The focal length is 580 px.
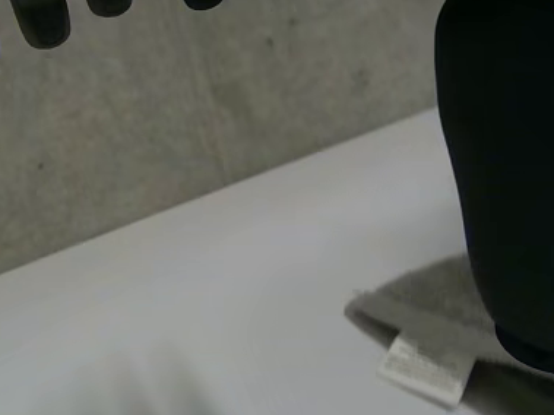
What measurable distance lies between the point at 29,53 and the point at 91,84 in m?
0.072

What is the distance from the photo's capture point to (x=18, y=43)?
1.968 feet

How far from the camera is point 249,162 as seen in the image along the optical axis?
73.8 centimetres

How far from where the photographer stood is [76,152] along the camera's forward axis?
2.116 feet

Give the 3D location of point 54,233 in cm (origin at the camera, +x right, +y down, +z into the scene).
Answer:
(-26.0, 3.0, 64.9)

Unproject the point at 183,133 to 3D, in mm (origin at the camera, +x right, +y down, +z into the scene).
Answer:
(-115, -90, 695)

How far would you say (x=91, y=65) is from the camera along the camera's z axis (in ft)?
2.087

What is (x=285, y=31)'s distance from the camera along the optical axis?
730 mm

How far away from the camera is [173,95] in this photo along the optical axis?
68.2cm

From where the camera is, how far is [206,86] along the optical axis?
2.291ft

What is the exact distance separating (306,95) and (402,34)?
0.165 m

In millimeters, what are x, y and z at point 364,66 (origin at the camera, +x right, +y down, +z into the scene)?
(115, -188, 785)

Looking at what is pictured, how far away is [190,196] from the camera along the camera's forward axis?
71.1 cm

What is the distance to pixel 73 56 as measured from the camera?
0.627m
